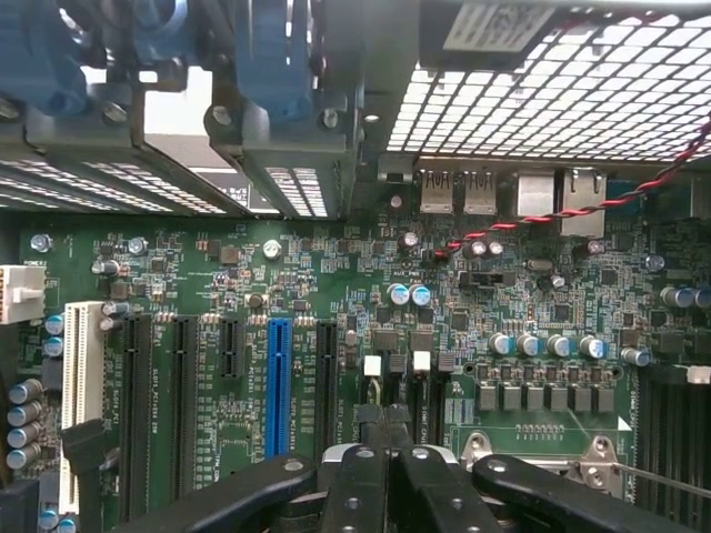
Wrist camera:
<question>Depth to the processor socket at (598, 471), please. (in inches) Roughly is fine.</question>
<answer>About 7 in.</answer>
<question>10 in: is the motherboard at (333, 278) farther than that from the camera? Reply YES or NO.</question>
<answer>NO.</answer>
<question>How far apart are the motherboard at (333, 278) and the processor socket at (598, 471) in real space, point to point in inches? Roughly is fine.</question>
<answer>About 6 in.</answer>
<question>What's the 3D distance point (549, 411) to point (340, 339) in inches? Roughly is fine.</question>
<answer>About 4 in.</answer>
